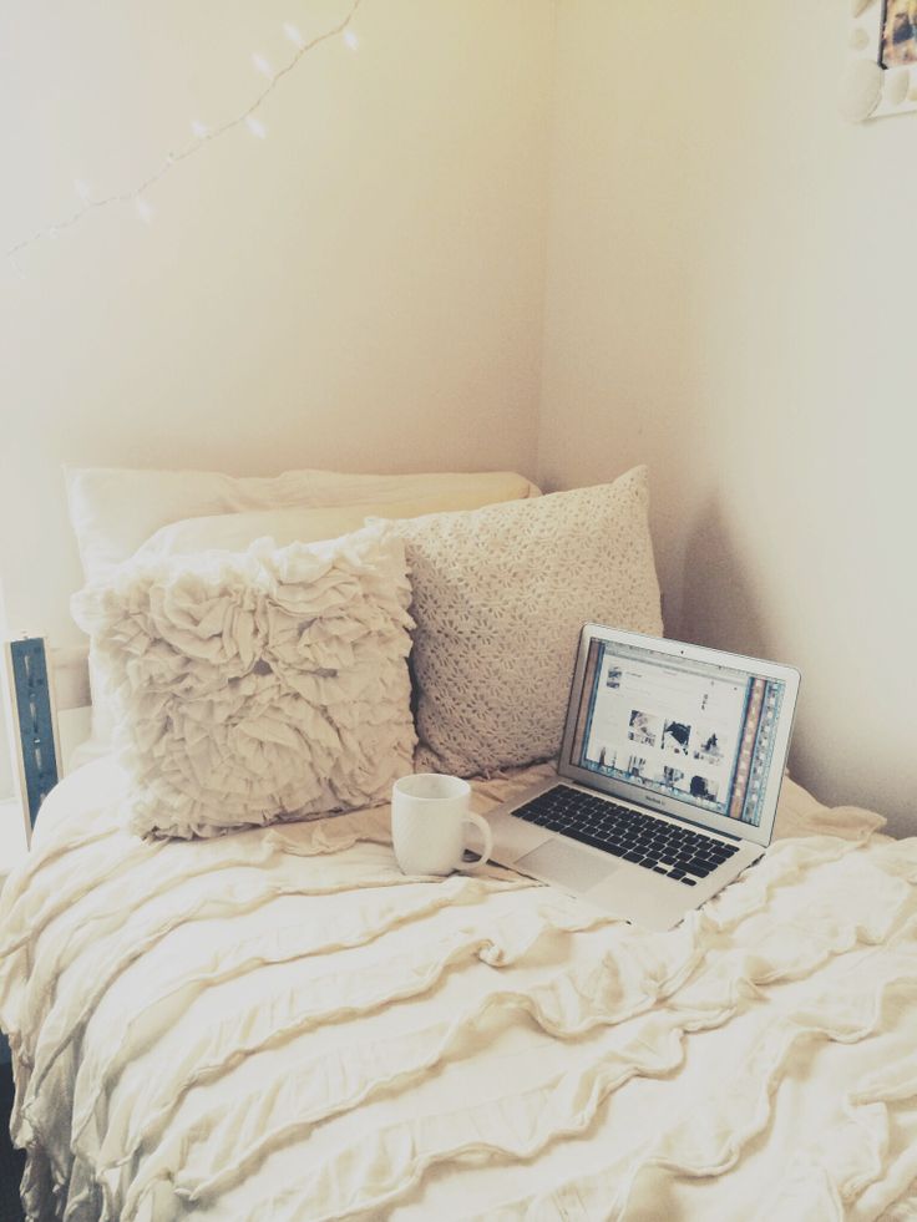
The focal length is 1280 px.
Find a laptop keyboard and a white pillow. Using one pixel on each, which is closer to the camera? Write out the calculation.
Laptop keyboard: pixel (627, 832), depth: about 147.8 cm
White pillow: pixel (203, 493), depth: about 170.8 cm
Compare the depths: 147.8 < 170.8
Closer: laptop keyboard
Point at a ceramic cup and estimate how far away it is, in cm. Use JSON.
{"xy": [434, 824], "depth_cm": 135.1}
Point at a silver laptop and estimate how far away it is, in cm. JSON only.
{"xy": [654, 776], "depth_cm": 153.5}
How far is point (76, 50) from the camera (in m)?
1.634
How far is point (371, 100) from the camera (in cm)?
186.5
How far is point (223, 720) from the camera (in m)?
1.388
